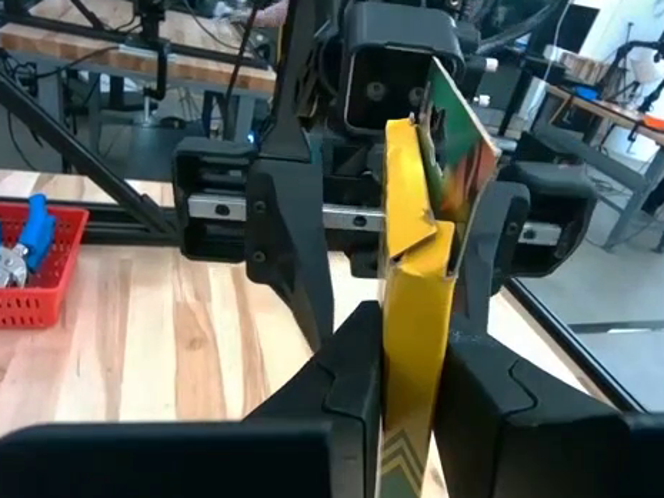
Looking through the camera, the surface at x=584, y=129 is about 3.621 m away.
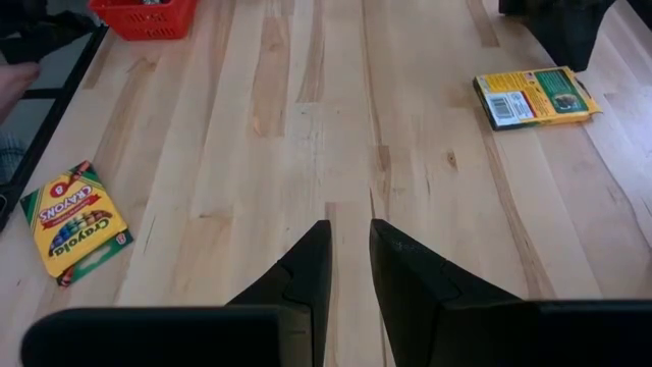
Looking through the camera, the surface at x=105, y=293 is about 0.284 m away.
